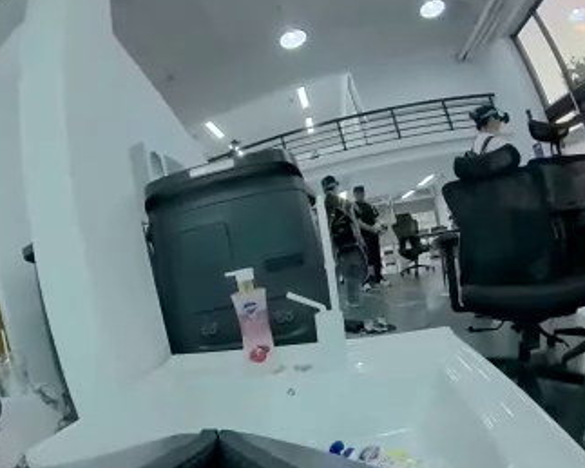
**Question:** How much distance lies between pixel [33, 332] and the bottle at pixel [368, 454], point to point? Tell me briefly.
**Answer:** Pixel [33, 332] and the bottle at pixel [368, 454] are 159.0cm apart.

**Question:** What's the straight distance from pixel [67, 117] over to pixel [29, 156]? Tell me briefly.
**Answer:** The actual distance between pixel [67, 117] and pixel [29, 156] is close to 17.0cm.

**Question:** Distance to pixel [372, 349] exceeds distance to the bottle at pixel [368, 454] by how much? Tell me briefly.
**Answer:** The front-to-back separation from the bottle at pixel [368, 454] back to pixel [372, 349] is 19.7cm.

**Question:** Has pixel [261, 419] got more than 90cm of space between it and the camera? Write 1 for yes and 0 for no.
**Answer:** 0

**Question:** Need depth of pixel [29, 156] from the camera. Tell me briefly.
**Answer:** Looking through the camera, pixel [29, 156] is about 53.3cm away.

